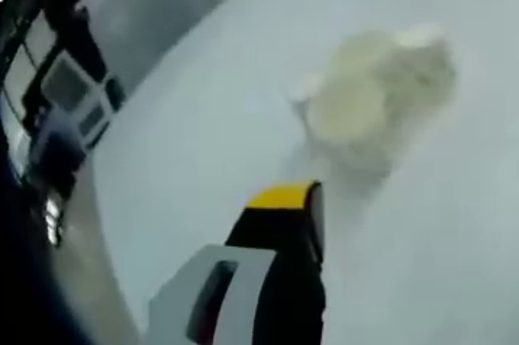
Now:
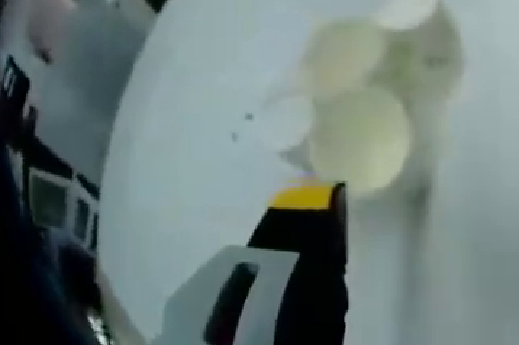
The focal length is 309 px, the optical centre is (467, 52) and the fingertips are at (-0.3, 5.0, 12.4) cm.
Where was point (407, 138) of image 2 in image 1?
[376, 117]
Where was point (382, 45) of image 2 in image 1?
[387, 53]
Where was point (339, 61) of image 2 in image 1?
[356, 56]
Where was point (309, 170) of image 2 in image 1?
[305, 122]
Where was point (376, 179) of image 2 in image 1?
[343, 132]
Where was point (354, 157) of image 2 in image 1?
[338, 117]
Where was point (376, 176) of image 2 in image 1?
[344, 131]
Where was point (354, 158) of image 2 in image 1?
[337, 118]
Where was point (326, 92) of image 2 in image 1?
[337, 72]
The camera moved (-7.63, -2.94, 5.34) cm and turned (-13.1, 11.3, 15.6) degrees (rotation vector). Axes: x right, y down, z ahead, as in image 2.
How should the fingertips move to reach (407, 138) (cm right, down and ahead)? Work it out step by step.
In image 1: (376, 117)
Lens distortion: small
Without the rotation = (376, 117) rotated by (13.1, -11.3, -15.6) degrees = (322, 80)
Disparity in x = 322 - 407 = -85 px
Pixels from centre = 322 - 467 = -145 px
Depth = (focal length × move right - pixels from centre × move ahead) / disparity = (309 × (-7.63) - (-145) × 5.34) / (-85) = (-2357.67 - (-774.3)) / (-85) = -1583.37 / (-85) = 18.6 cm
Right of the camera ≈ -3.8 cm
Down from the camera ≈ 5.4 cm
From the fingertips = (right, down, depth) - fingertips = (-3.8, 5.4, 18.6) - (-0.3, 5.0, 12.4) = (-3.5, 0.4, 6.2) cm
Is that point where the fingertips would close? no
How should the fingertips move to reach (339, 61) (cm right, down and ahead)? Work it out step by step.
In image 1: (356, 56)
Lens distortion: small
Without the rotation = (356, 56) rotated by (13.1, -11.3, -15.6) degrees = (275, 24)
Disparity in x = 275 - 339 = -64 px
Pixels from centre = 275 - 467 = -192 px
Depth = (focal length × move right - pixels from centre × move ahead) / disparity = (309 × (-7.63) - (-192) × 5.34) / (-64) = (-2357.67 - (-1025.28)) / (-64) = -1332.39 / (-64) = 20.8 cm
Right of the camera ≈ -9.1 cm
Down from the camera ≈ 0.7 cm
From the fingertips = (right, down, depth) - fingertips = (-9.1, 0.7, 20.8) - (-0.3, 5.0, 12.4) = (-8.8, -4.3, 8.4) cm
Is that point where the fingertips would close? no
